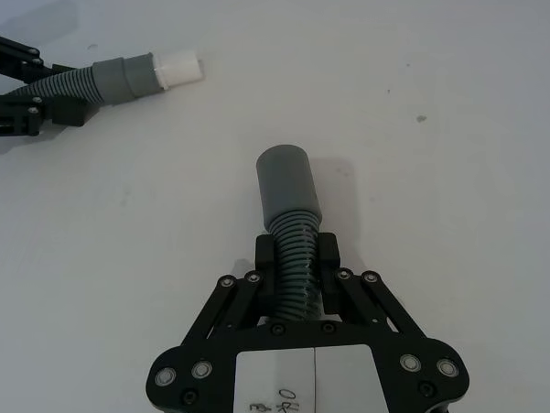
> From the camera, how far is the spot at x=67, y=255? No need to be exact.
around 7 inches
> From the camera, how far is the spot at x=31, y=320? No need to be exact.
around 7 inches
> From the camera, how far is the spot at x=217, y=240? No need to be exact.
around 7 inches
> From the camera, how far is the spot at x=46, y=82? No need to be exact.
around 8 inches
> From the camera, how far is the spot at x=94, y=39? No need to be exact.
around 10 inches
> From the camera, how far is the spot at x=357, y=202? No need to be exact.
around 7 inches
